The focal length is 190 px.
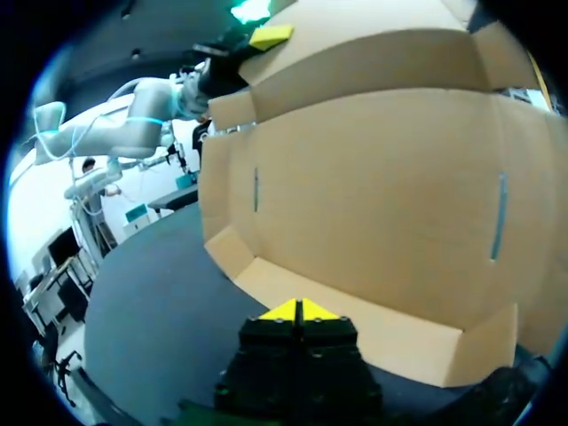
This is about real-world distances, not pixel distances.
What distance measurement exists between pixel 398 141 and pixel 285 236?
0.116 m

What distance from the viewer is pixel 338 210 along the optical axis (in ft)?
0.394

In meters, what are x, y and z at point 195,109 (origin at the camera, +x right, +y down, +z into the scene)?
(-0.192, -0.226, 0.262)

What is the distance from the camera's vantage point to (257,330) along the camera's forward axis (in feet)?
0.258

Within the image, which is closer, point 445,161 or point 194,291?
point 445,161

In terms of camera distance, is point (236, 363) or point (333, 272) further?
point (333, 272)

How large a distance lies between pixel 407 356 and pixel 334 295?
0.072 meters

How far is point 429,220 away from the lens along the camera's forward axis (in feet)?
0.259

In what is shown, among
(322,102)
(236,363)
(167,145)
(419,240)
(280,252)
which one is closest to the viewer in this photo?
(236,363)

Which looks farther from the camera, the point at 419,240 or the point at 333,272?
the point at 333,272

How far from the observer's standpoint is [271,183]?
161 millimetres

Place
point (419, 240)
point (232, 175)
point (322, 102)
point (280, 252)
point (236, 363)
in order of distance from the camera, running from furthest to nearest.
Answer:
point (232, 175) → point (280, 252) → point (322, 102) → point (419, 240) → point (236, 363)

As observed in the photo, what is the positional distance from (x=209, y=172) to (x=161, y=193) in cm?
283.4

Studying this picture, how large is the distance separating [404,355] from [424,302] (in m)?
0.035

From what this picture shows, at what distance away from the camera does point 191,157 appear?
2.552 metres

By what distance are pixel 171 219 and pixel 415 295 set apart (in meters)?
0.607

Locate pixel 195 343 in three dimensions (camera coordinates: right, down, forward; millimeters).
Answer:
(-75, 85, 103)

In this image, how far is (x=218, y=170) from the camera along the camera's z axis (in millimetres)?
200

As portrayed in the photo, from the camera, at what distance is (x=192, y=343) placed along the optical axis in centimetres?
10.2

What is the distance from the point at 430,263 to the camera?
0.083 m

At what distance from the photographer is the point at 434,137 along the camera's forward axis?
0.220 ft

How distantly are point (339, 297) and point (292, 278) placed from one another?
48 mm

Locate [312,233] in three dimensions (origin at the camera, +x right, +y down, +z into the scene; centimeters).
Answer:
(1.2, 0.4, 14.0)
